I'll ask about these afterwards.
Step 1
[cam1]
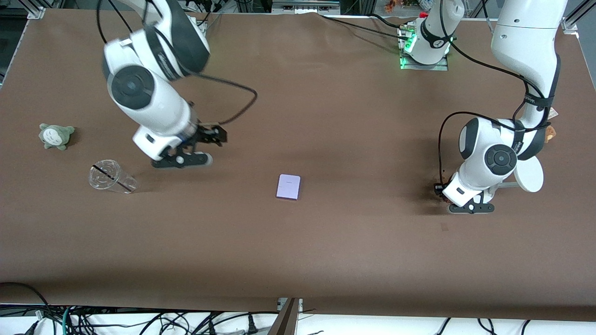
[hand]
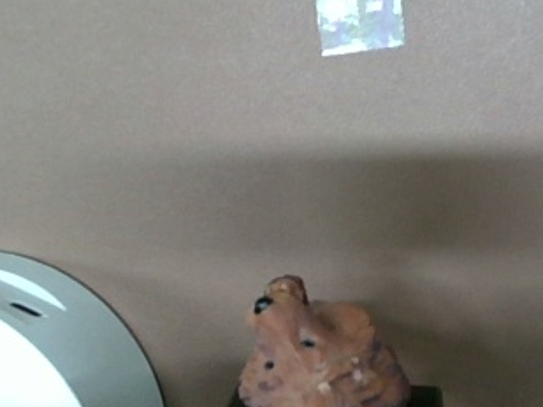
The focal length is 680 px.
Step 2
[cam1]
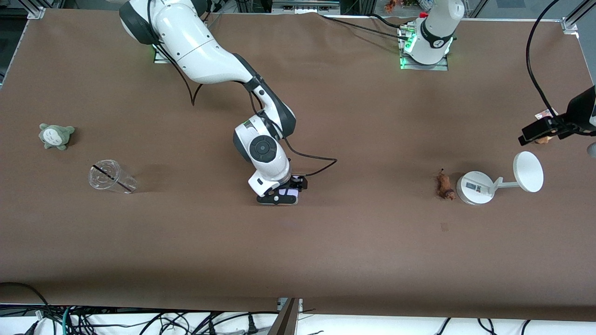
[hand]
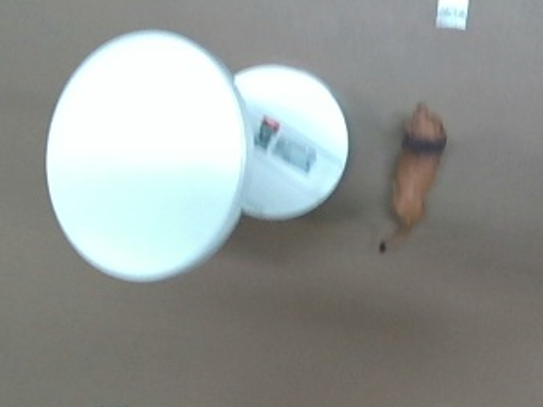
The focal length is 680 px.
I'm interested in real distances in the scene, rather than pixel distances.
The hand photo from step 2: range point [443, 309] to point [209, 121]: 33.4 cm
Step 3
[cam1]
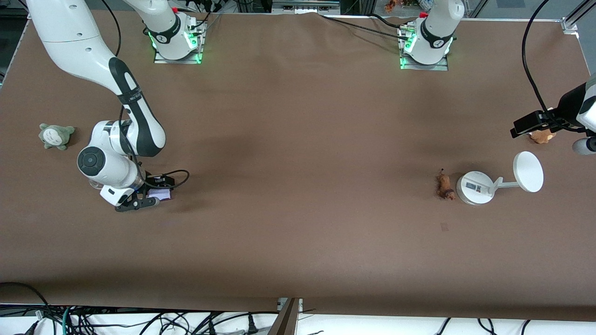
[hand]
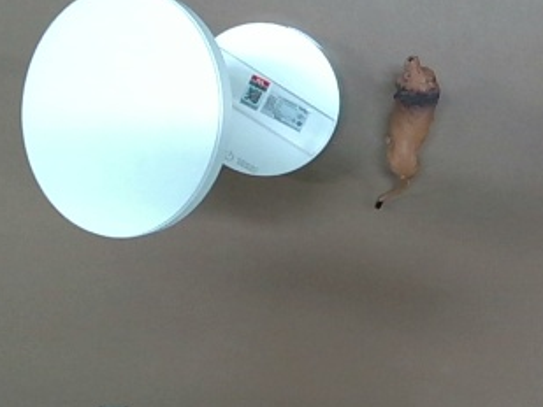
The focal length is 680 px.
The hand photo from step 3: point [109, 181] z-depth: 33.0 cm
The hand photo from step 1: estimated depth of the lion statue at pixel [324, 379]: 14.1 cm
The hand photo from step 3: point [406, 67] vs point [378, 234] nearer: point [406, 67]
